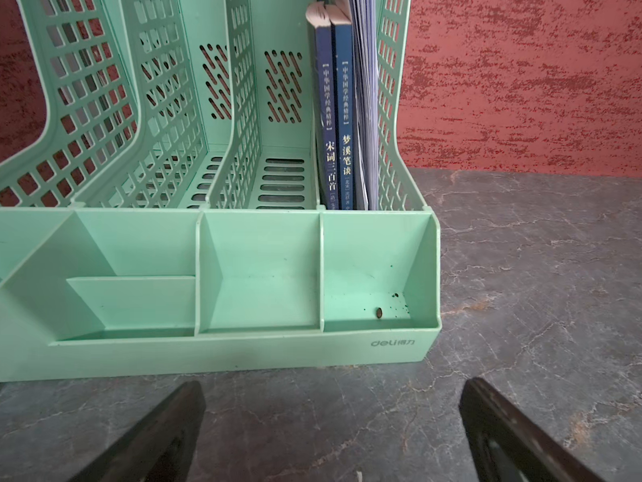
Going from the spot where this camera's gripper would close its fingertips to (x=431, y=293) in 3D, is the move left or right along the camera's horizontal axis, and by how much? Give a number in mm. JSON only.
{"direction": "right", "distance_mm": 77}

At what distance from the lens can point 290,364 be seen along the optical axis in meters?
0.20

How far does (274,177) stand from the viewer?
385 mm

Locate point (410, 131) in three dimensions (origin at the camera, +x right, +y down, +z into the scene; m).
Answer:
(0.143, -0.163, 0.426)

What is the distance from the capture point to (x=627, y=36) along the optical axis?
0.35m

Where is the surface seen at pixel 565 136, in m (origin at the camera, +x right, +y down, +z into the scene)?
(0.409, -0.163, 0.432)

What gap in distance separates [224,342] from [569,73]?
54.8 centimetres

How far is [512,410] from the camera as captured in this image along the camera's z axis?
0.07 m

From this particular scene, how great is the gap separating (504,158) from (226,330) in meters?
0.51

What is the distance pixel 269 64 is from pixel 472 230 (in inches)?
12.82

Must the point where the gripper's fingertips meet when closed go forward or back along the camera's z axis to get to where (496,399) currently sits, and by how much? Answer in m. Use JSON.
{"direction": "back", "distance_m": 0.018}

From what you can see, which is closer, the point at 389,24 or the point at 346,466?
the point at 346,466

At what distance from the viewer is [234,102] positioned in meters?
0.27

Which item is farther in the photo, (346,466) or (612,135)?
(612,135)

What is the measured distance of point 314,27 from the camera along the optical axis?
0.13m

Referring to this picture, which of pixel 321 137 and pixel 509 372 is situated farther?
pixel 509 372

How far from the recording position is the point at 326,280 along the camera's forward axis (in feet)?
0.75

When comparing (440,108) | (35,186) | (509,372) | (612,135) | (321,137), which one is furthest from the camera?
(612,135)

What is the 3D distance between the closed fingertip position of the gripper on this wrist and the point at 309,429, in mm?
104

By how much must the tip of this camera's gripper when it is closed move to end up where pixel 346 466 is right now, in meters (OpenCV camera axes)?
(0.011, 0.078, 0.068)

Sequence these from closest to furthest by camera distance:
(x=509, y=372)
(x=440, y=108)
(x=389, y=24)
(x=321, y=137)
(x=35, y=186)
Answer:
1. (x=321, y=137)
2. (x=509, y=372)
3. (x=35, y=186)
4. (x=389, y=24)
5. (x=440, y=108)

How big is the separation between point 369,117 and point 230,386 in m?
0.19

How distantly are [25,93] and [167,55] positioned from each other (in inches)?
6.10

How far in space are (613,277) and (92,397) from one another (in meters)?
0.48

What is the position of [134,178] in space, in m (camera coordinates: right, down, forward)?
(-0.166, -0.052, 0.247)

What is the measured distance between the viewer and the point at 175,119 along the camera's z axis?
1.031 ft

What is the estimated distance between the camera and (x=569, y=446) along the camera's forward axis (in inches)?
6.77
